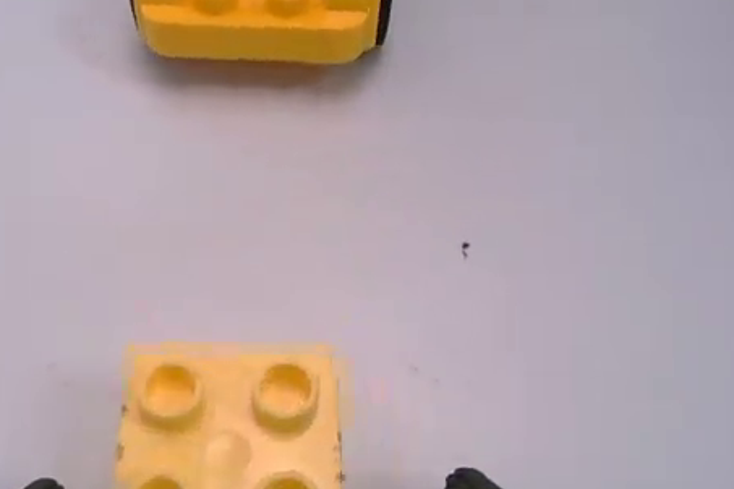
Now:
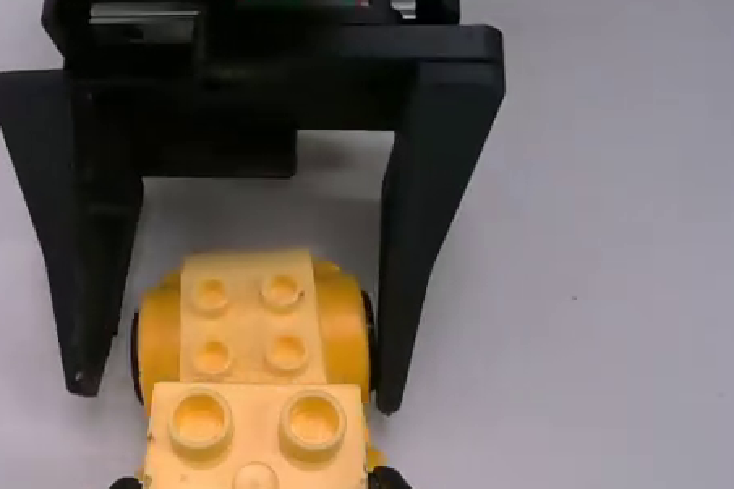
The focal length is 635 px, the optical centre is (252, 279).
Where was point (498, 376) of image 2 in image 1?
out of view
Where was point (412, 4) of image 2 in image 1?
out of view
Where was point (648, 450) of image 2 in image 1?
out of view
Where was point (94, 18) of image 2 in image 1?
out of view
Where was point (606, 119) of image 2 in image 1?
out of view
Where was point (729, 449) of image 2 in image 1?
out of view
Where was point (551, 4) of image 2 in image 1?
out of view
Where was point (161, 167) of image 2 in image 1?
out of view
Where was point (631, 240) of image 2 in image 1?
out of view
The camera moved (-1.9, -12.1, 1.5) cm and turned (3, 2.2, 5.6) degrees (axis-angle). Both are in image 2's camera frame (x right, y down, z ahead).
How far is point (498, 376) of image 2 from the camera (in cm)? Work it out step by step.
Match in image 1: out of view, so can't triangulate
Depth ≈ 17.3 cm
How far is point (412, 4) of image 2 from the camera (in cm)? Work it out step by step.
Match in image 1: out of view, so can't triangulate
Depth ≈ 14.7 cm
